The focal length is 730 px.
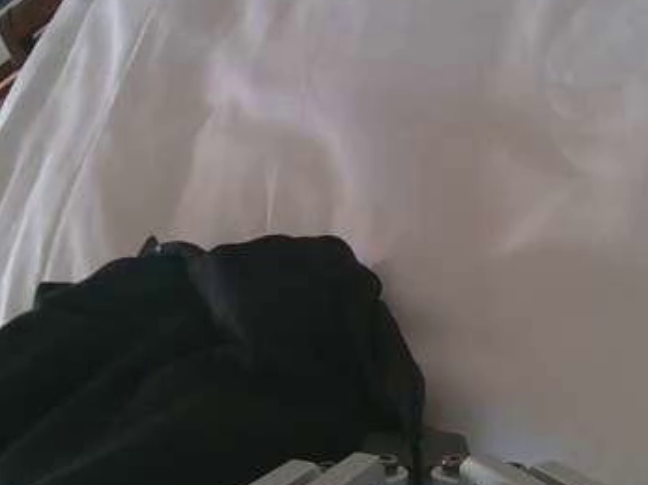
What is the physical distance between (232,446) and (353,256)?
0.082 m

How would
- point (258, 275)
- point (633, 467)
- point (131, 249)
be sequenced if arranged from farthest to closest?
point (131, 249), point (258, 275), point (633, 467)

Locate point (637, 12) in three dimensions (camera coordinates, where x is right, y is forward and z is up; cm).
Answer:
(11.8, 27.0, 8.7)

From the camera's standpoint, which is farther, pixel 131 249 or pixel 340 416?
pixel 131 249

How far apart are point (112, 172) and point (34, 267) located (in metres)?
0.077

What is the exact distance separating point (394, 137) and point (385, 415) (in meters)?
0.138

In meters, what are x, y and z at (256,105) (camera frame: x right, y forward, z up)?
(-0.037, 0.417, 0.077)

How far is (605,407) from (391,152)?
0.528 feet

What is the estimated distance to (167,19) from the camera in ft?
1.989

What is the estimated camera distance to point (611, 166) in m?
0.239

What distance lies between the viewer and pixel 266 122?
400mm

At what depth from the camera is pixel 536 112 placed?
0.279m

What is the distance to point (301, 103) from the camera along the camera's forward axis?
15.16 inches

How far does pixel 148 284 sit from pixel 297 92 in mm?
137

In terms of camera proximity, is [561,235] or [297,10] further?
[297,10]

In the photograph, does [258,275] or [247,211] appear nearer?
[258,275]

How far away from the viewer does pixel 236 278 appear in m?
0.270

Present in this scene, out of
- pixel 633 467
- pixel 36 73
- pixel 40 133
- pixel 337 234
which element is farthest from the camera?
pixel 36 73

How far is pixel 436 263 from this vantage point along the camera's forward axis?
0.261m

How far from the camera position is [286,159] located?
36.6 centimetres

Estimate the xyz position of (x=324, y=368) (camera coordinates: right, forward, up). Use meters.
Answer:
(0.000, 0.242, -0.042)

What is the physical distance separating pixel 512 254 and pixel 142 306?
16.0 cm

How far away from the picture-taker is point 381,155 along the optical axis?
0.318m
